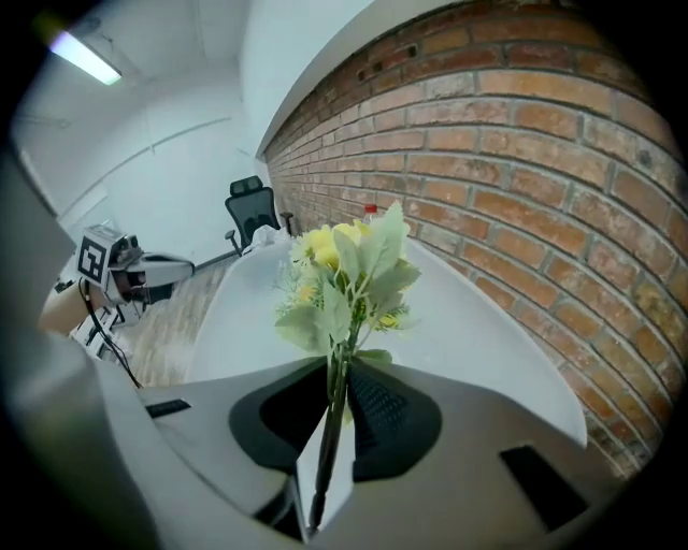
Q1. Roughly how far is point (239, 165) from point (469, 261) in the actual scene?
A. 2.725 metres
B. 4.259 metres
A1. A

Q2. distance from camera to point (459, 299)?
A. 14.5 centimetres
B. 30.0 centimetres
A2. A

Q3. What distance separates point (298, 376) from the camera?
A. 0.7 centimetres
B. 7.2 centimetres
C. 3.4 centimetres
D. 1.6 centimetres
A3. B

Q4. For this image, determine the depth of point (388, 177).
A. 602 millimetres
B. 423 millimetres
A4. B

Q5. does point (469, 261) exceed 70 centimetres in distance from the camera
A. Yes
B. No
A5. B

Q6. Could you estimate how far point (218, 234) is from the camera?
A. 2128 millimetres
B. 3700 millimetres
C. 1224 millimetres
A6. A

